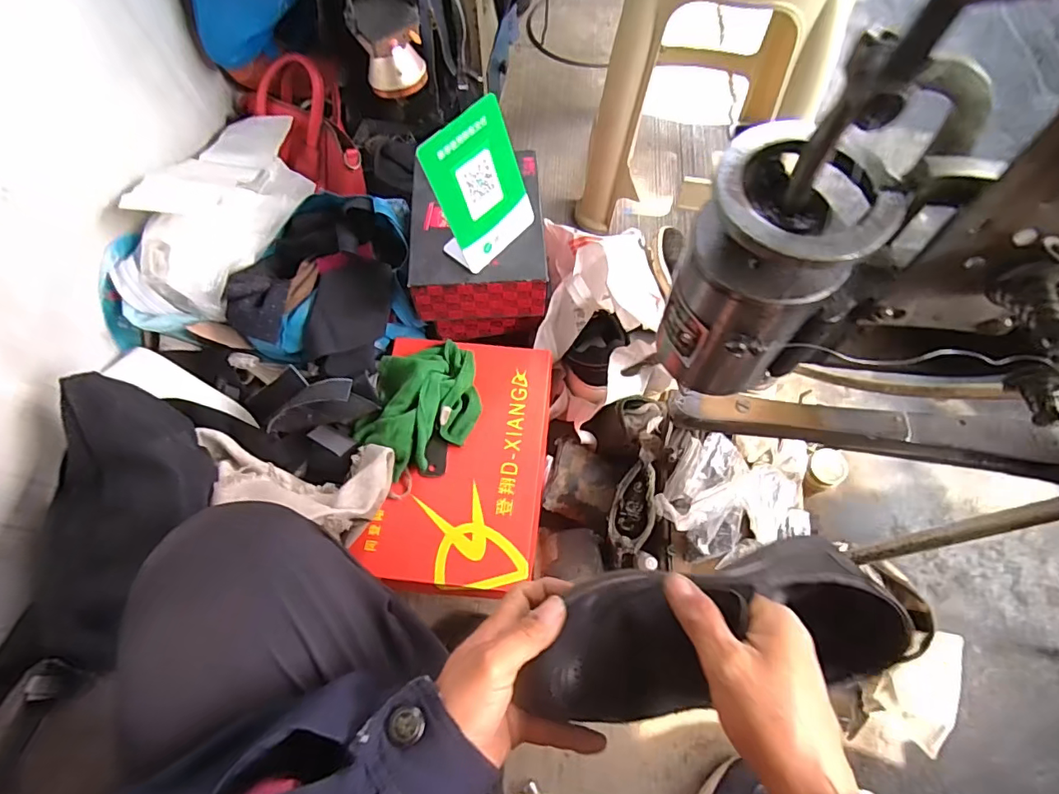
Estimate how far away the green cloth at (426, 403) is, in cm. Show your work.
Opposite edges: (428, 347), (428, 476)
Actual size across the line of sight ≈ 16.0 cm
Size in the image = 476 - 347 = 129 px
Focal length ≈ 520 px
Distance from the camera = focal length × actual size / size in the image = 520 × 16.0 / 129 = 64.5 cm
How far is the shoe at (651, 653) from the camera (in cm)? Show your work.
Opposite edges: (514, 690), (910, 615)
Actual size across the line of sight ≈ 28.4 cm
Size in the image = √((910 - 514)² + (690 - 615)²) = 403 px
Distance from the camera = focal length × actual size / size in the image = 520 × 28.4 / 403 = 36.6 cm
